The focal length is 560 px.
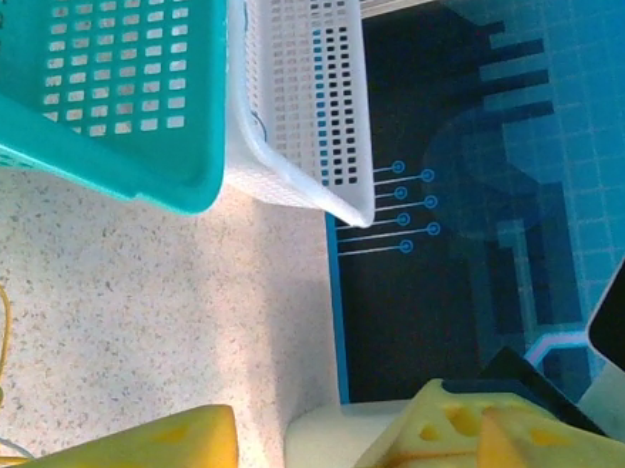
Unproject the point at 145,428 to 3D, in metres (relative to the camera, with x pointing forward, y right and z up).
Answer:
(0.083, -0.024, -0.029)

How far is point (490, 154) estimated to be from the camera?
28.01 inches

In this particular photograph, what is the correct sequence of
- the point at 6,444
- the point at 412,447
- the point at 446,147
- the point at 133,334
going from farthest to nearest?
the point at 446,147, the point at 133,334, the point at 6,444, the point at 412,447

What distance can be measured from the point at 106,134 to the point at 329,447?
0.358 m

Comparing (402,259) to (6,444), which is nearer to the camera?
(6,444)

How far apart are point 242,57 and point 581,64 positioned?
542 mm

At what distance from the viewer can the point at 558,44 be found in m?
0.695

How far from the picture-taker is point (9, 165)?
0.265 meters

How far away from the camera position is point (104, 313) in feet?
1.110

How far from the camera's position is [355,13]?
58.3cm

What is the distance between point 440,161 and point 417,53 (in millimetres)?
161

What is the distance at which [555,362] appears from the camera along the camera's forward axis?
0.649 meters

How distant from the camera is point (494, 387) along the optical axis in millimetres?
155

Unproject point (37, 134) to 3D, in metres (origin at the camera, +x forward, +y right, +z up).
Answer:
(0.176, -0.085, 0.031)

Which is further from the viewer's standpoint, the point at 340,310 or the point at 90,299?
the point at 340,310

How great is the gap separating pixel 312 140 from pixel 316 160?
22 mm

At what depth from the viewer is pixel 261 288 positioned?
20.81 inches

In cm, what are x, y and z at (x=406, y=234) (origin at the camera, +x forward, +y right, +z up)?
(74.0, 12.7, 0.0)

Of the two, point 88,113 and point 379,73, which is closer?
point 88,113

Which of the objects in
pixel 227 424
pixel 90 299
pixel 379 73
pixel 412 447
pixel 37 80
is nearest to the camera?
pixel 227 424

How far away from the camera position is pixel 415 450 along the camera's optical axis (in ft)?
0.381

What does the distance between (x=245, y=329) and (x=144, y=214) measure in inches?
6.10

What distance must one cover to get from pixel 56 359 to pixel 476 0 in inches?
27.18
